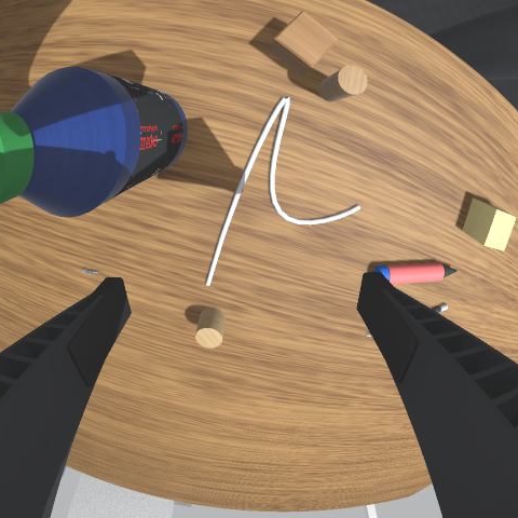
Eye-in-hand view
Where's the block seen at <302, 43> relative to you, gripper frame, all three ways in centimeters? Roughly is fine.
right 3cm, up 12cm, forward 8cm
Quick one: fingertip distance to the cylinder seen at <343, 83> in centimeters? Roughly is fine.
13cm
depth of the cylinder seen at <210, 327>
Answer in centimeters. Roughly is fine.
23cm
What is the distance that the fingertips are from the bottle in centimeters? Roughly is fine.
8cm
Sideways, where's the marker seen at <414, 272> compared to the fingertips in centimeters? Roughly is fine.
right 15cm
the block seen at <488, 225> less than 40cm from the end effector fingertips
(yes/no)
yes
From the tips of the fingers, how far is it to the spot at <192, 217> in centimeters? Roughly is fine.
13cm
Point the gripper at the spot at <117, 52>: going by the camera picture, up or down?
up
